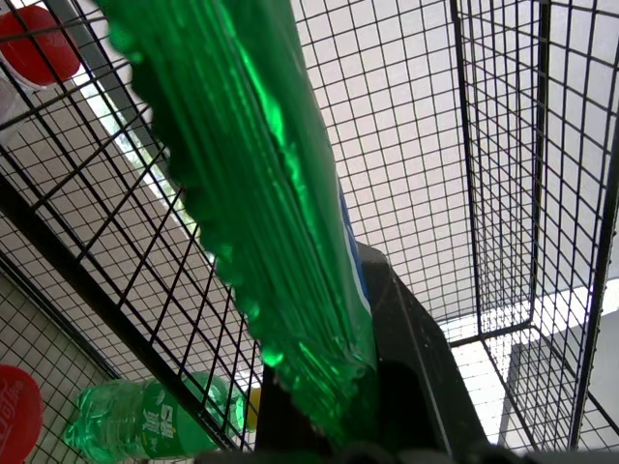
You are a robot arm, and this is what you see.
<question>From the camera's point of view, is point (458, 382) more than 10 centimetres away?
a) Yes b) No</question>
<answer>b</answer>
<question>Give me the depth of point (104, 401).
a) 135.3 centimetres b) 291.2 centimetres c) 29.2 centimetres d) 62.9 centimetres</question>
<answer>c</answer>
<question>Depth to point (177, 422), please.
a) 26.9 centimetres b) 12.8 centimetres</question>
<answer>a</answer>
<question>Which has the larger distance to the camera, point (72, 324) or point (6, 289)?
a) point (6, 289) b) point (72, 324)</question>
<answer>b</answer>
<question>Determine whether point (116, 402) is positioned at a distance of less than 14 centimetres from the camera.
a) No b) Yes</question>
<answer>a</answer>
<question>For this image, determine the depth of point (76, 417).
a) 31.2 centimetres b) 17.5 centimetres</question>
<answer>a</answer>
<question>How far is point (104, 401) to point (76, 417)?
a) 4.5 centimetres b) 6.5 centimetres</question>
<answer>a</answer>
